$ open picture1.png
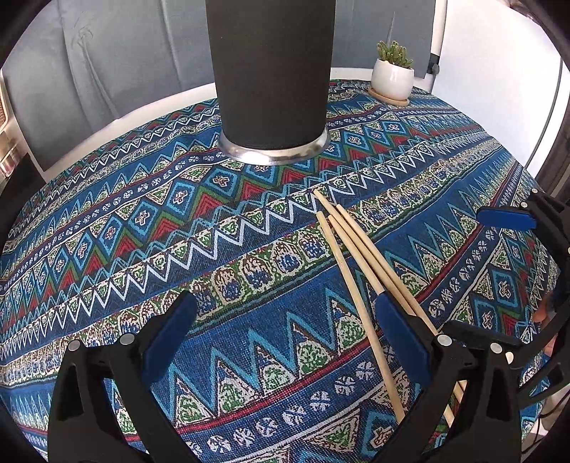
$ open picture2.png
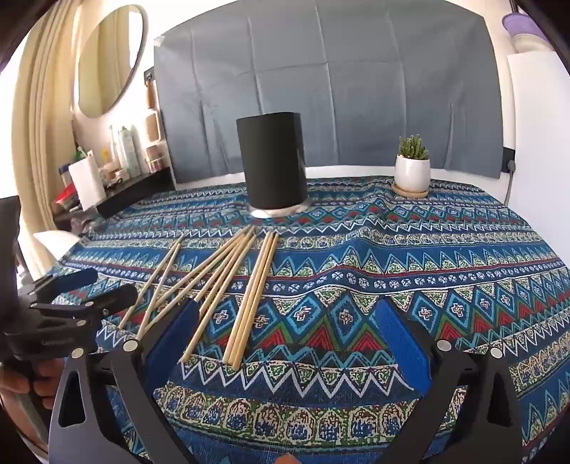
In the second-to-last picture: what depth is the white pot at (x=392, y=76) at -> 266 mm
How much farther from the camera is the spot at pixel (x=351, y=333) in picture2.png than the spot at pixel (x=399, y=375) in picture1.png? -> 63 mm
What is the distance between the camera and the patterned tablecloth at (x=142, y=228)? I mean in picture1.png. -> 145 mm
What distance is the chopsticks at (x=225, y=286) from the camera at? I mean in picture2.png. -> 214 mm
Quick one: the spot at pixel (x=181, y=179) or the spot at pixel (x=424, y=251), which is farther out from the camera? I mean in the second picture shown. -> The spot at pixel (x=181, y=179)
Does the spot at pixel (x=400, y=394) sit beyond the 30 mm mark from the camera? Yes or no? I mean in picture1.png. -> Yes
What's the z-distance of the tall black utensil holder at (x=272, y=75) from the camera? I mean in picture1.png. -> 127 mm
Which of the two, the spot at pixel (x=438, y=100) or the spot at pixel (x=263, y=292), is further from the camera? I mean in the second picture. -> The spot at pixel (x=438, y=100)
